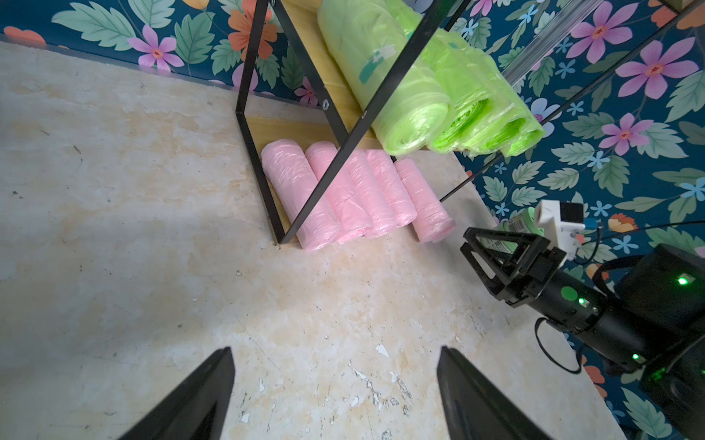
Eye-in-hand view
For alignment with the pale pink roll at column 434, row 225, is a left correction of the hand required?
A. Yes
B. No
B

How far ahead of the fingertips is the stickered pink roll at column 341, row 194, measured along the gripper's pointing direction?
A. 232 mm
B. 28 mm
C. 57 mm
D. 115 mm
A

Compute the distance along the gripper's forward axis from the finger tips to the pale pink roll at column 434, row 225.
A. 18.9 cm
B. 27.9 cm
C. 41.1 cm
B

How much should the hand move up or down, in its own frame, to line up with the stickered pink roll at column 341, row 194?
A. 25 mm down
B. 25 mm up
A

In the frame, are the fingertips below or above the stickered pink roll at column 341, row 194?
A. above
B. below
B

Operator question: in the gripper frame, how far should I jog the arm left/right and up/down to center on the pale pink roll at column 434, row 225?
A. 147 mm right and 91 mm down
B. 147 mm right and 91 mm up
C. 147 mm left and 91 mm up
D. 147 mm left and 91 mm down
A

